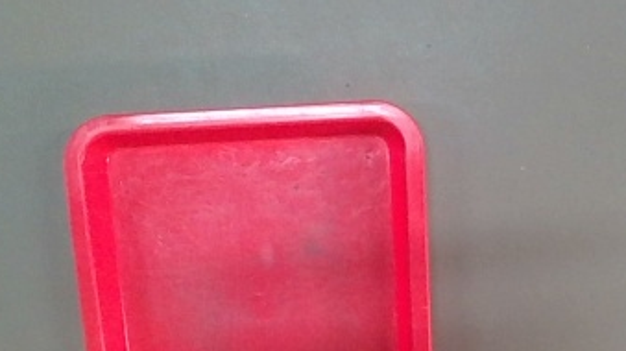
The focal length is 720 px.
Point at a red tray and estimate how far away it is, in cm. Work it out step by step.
Pixel: (253, 242)
Edge pixels: (85, 327), (428, 309)
Apparent size = sqrt((428 - 85)^2 + (327 - 309)^2) = 343 px
Actual size: about 26.3 cm
Distance = focal length * actual size / apparent size = 720 * 26.3 / 343 = 55.2 cm
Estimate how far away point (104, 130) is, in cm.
52.1
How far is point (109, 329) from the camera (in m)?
0.556
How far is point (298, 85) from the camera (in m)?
0.544
